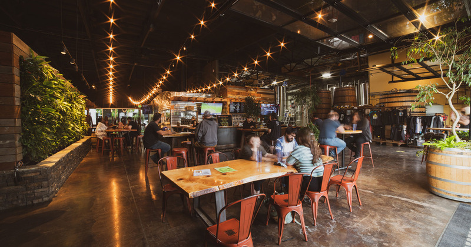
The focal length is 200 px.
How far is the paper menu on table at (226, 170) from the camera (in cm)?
268.9
